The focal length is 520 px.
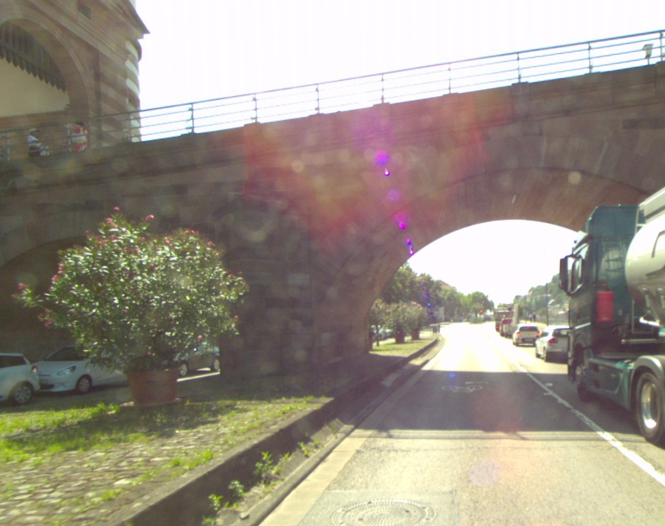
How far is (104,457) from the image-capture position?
5.75 metres

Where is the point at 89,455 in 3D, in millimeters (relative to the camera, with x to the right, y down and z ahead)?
(-2525, 2086, 5969)

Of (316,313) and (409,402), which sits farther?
(316,313)

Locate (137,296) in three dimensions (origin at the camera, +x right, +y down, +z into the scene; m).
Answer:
(-2.83, 0.56, 8.60)

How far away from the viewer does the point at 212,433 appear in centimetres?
665

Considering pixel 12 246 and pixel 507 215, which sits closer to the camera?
pixel 12 246

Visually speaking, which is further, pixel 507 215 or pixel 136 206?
pixel 507 215

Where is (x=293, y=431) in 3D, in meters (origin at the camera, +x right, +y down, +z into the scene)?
(-0.44, 2.09, 6.43)

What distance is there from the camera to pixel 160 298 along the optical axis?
27.7 ft

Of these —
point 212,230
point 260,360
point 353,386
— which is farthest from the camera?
point 212,230

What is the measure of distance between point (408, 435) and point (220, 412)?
3053 millimetres

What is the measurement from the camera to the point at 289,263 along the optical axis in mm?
14163

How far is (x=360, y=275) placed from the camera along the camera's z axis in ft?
53.4

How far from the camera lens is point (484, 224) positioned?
19.5 metres

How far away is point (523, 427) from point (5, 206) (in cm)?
1592

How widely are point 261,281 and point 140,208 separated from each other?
4.60m

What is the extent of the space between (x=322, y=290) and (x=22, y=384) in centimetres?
786

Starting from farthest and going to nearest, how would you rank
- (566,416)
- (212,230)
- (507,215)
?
(507,215)
(212,230)
(566,416)

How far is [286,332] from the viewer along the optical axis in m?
13.9

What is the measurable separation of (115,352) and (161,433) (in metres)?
2.29

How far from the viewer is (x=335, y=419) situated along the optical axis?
8.09 m

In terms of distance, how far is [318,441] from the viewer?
6.91m

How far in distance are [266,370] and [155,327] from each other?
5479mm
